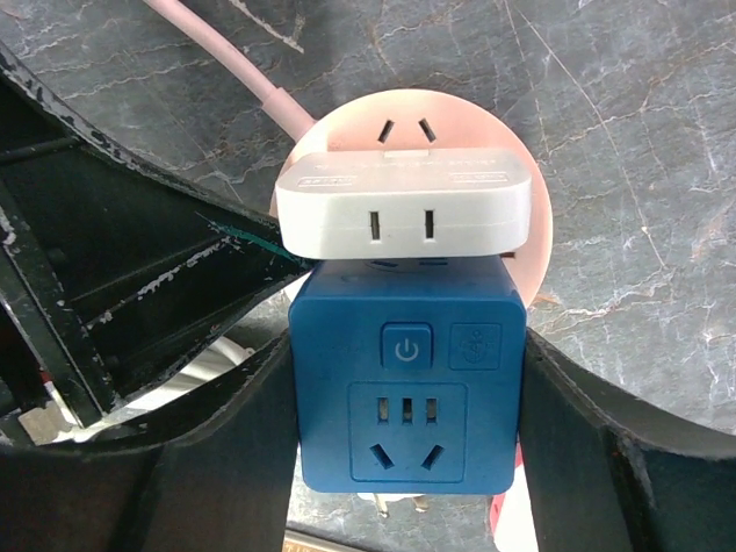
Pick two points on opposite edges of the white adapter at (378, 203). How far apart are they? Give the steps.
Real span ~ 5.8 cm
Edges: (278, 206), (530, 200)
Span in pixels = sqrt((530 - 278)**2 + (206 - 200)**2) = 252 px
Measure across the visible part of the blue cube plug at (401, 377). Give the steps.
Real span ~ 5.5 cm
Edges: (295, 380), (521, 374)
Span in pixels = sqrt((521 - 295)**2 + (380 - 374)**2) = 226 px
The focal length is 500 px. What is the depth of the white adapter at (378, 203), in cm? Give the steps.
Depth = focal length * real span / span in pixels = 500 * 5.8 / 252 = 11.5 cm
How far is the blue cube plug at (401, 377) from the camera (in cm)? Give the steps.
Depth = focal length * real span / span in pixels = 500 * 5.5 / 226 = 12.2 cm
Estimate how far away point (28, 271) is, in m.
0.100
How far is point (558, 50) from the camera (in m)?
0.182
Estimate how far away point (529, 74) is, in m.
0.185
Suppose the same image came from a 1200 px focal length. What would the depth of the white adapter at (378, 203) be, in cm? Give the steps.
Depth = focal length * real span / span in pixels = 1200 * 5.8 / 252 = 27.6 cm
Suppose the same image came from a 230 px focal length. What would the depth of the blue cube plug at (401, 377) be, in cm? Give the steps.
Depth = focal length * real span / span in pixels = 230 * 5.5 / 226 = 5.6 cm
